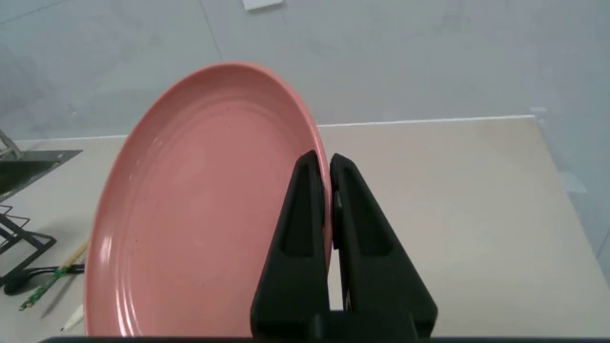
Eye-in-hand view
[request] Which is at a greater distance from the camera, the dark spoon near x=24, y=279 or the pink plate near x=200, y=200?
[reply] the dark spoon
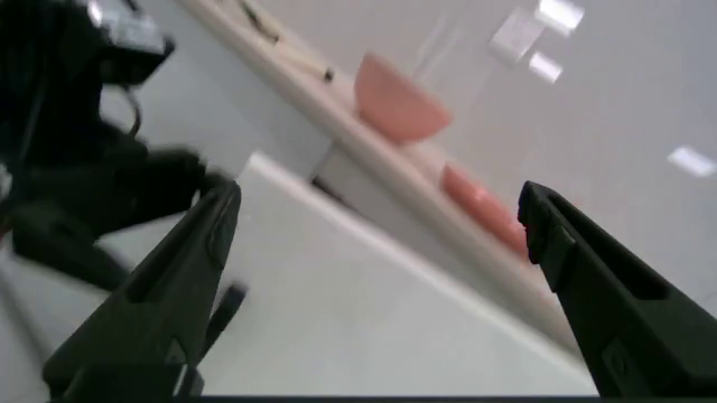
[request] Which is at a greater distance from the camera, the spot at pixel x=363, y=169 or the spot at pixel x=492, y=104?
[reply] the spot at pixel x=492, y=104
